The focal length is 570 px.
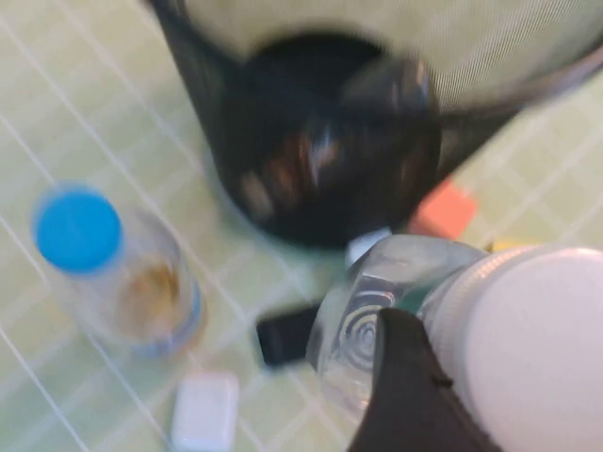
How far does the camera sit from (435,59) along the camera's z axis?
476 mm

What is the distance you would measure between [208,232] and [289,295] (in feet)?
0.262

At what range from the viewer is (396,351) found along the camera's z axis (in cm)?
9.2

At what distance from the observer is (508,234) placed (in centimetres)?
44.3

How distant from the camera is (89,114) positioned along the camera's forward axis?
46.2 centimetres

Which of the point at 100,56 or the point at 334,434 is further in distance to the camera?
the point at 100,56

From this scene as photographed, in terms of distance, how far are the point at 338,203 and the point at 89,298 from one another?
20.4 cm

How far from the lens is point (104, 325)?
28.2 cm

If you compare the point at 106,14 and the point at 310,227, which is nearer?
the point at 310,227

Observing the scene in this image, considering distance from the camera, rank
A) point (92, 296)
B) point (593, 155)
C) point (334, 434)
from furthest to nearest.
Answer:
1. point (593, 155)
2. point (92, 296)
3. point (334, 434)

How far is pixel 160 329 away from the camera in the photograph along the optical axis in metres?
0.313

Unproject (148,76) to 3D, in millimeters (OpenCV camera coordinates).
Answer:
(-124, -130, 473)

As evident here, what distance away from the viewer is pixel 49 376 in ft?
1.351

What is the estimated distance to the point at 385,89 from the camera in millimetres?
409

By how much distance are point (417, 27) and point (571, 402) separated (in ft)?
1.442

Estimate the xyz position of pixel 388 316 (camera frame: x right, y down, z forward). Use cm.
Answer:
(1.7, 1.6, 10.8)

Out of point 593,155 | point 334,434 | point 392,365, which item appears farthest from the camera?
point 593,155

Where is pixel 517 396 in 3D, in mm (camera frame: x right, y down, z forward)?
(38, 28, 98)

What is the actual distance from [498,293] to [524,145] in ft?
1.294

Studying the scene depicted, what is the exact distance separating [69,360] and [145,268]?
200mm

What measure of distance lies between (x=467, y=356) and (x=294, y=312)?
1.048 ft

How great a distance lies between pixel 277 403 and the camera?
41.2cm

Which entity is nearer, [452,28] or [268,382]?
[268,382]
